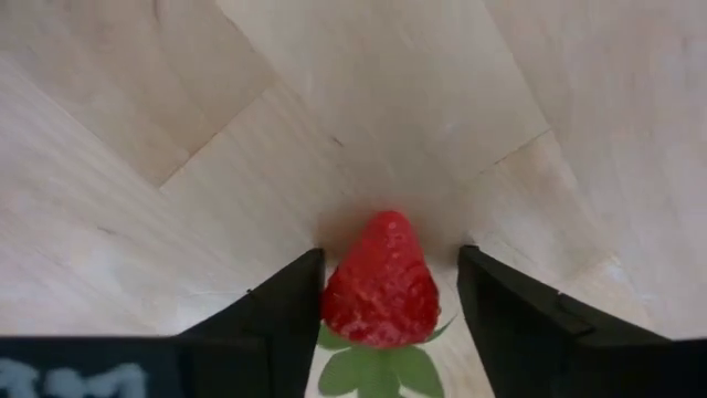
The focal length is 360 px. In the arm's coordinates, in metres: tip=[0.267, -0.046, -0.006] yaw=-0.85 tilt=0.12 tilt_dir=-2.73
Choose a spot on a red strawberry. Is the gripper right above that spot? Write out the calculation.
Red strawberry: pixel (381, 294)
Where the gripper would land: (389, 262)
Error right in the picture ≈ -0.002 m
Error up in the picture ≈ 0.003 m
Picture right, in the arm's axes = (cos(yaw), sin(yaw)) = (cos(-0.85), sin(-0.85)) = (0.660, -0.751)
Picture up, in the arm's axes = (-sin(yaw), cos(yaw)) = (0.751, 0.660)
Move = error right × picture right + error up × picture up = -0.002 × (0.660, -0.751) + 0.003 × (0.751, 0.660) = (0.001, 0.003) m
Target = tip + move = (0.267, -0.046) + (0.001, 0.003) = (0.268, -0.043) m
Length of the move = √(0.001² + 0.003²) = 0.003 m
Lined up (within 0.02 m)? 0.003 < 0.02, so yes
